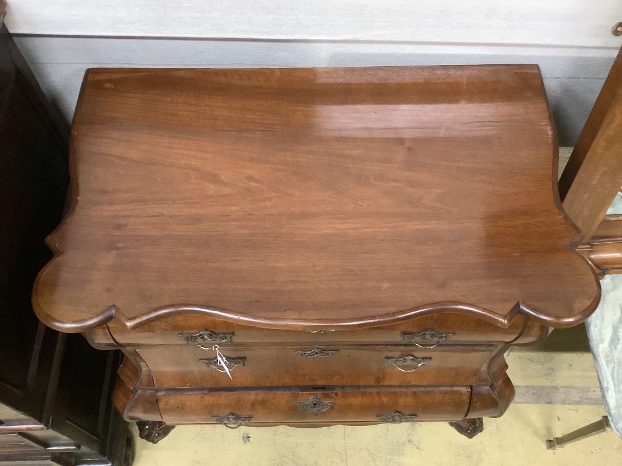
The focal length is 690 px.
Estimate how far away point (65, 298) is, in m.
1.06
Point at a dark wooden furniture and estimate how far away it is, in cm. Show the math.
Position in the image: (311, 239)
Edges: (50, 243), (577, 239)
Span in the image = √((577 - 50)² + (243 - 239)²) = 527 px
Actual span ≈ 88.5 cm
Depth = focal length · actual span / span in the image = 690 · 88.5 / 527 = 115.9 cm
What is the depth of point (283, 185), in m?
1.15
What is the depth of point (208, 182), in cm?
115.3
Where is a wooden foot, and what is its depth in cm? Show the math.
Position in the image: (153, 430)
Edges: (138, 429), (172, 430)
Span in the image = √((172 - 138)² + (430 - 429)²) = 34 px
Actual span ≈ 7.6 cm
Depth = focal length · actual span / span in the image = 690 · 7.6 / 34 = 154.2 cm
